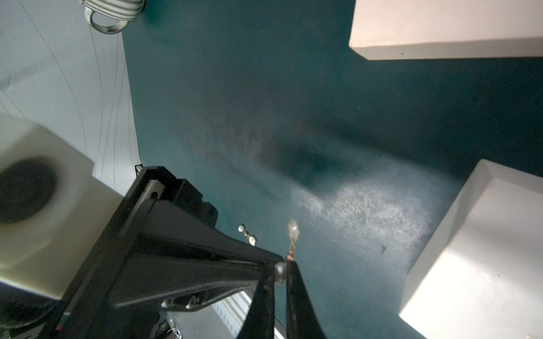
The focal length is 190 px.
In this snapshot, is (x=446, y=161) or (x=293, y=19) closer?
(x=446, y=161)

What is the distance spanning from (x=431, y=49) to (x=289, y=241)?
0.19m

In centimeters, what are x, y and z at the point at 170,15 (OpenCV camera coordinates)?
(-15.4, -20.9, 28.1)

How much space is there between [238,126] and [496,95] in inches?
8.12

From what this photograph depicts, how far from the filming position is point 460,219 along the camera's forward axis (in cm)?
9.6

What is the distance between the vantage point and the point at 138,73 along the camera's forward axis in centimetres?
40.9

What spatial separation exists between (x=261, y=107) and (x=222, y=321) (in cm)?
39.1

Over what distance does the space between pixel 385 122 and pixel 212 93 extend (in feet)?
0.68

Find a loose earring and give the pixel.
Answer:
(247, 234)

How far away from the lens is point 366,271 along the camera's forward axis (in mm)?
161

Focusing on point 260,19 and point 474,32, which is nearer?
point 474,32

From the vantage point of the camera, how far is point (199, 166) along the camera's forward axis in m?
0.31

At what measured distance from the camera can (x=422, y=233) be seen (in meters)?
0.13

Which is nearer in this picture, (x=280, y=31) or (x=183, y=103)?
(x=280, y=31)

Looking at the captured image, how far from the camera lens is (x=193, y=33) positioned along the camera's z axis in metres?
0.25

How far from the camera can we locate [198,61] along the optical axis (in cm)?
25.7

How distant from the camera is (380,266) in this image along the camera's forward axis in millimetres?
153

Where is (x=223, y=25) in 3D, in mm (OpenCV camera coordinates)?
(-57, -149, 215)
